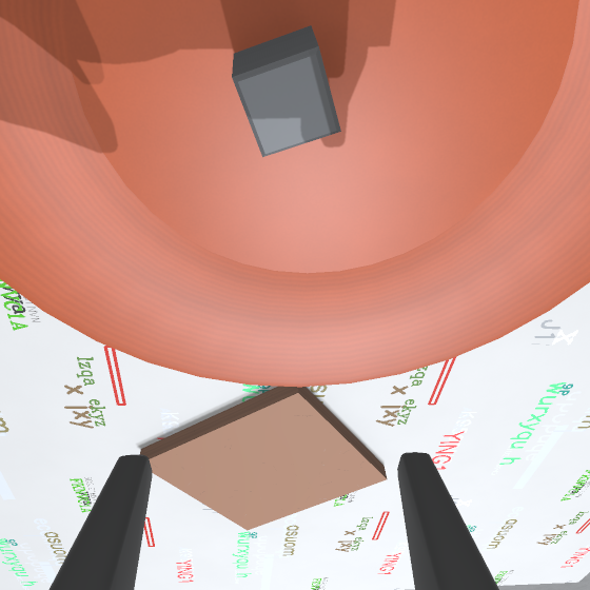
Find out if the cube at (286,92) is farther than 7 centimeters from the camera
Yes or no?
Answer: Yes
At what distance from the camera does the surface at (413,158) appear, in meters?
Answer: Its depth is about 0.169 meters.
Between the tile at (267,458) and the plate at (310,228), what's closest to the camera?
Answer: Going with the plate.
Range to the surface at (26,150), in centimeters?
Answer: The depth is 15.2 centimeters.
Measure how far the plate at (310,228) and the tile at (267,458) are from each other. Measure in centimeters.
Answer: approx 14.4 centimeters
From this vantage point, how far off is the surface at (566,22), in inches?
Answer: About 5.7 inches from the camera.
